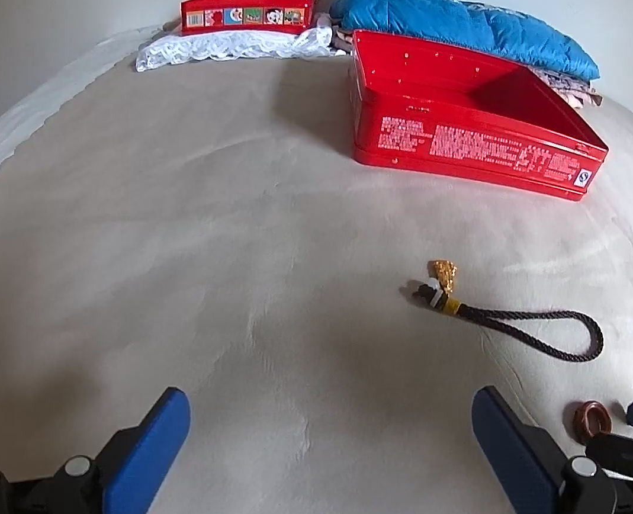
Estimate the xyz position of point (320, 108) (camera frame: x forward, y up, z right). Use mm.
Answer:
(368, 159, 3)

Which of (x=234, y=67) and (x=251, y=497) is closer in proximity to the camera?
(x=251, y=497)

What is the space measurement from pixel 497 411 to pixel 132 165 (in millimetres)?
325

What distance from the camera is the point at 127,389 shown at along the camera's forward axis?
0.162 m

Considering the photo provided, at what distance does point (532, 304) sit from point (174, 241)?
0.796 feet

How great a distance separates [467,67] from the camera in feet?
1.388

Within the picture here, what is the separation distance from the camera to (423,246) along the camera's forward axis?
23.9cm

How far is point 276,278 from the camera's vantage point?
0.704 ft

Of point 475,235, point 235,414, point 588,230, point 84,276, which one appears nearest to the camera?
point 235,414

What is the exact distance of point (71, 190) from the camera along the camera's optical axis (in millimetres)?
271

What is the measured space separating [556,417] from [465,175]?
0.214 m

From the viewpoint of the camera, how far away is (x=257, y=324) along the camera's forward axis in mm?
193

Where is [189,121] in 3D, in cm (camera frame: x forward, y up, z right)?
(34.5, 14.3, -13.2)

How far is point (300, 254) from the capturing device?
22.8 cm

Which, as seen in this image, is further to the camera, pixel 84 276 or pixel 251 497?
pixel 84 276

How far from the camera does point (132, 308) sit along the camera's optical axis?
0.195 metres

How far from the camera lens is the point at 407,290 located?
21.4 centimetres

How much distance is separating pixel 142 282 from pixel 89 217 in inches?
3.76

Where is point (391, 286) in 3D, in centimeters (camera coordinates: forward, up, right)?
(21.5, -1.7, 4.5)

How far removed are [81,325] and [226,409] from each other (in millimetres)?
108

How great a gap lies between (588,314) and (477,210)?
12.0cm

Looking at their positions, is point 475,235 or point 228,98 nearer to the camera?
point 475,235

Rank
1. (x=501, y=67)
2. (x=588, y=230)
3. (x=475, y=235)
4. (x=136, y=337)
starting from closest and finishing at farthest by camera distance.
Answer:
(x=136, y=337) < (x=475, y=235) < (x=588, y=230) < (x=501, y=67)
